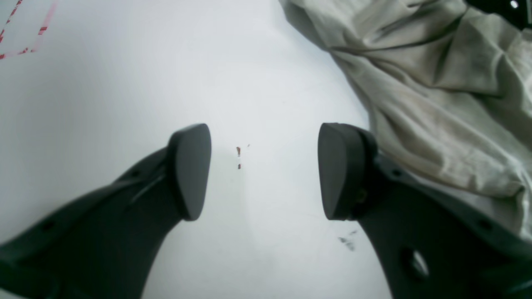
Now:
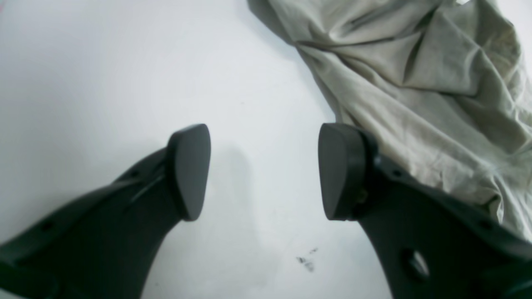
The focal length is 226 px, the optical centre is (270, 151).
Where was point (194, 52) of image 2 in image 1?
[239, 59]
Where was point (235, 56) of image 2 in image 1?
[275, 62]
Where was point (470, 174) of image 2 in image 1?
[501, 169]
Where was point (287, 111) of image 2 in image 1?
[324, 110]
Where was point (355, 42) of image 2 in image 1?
[386, 47]
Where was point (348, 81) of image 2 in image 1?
[380, 82]
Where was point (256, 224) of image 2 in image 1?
[299, 207]
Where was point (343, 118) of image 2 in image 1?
[377, 116]
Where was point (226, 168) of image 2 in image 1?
[271, 158]
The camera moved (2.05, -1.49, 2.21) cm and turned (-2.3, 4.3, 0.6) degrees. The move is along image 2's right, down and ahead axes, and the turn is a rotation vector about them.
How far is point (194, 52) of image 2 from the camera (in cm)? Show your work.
In image 1: (239, 59)
Lens distortion: small
Without the rotation = (239, 59) rotated by (2.3, -4.3, -0.6) degrees = (220, 47)
Disparity in x = 220 - 194 = 26 px
Pixels from centre = 220 - 270 = -50 px
Depth = (focal length * move right - pixels from centre * move ahead) / disparity = (226 * 2.05 - (-50) * 2.21) / 26 = (463.3 - (-110.5)) / 26 = 573.8 / 26 = 22.1 cm
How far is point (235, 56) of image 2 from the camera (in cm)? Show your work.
In image 1: (275, 62)
Lens distortion: small
Without the rotation = (275, 62) rotated by (2.3, -4.3, -0.6) degrees = (257, 51)
Disparity in x = 257 - 235 = 22 px
Pixels from centre = 257 - 270 = -13 px
Depth = (focal length * move right - pixels from centre * move ahead) / disparity = (226 * 2.05 - (-13) * 2.21) / 22 = (463.3 - (-28.73)) / 22 = 492.03 / 22 = 22.4 cm
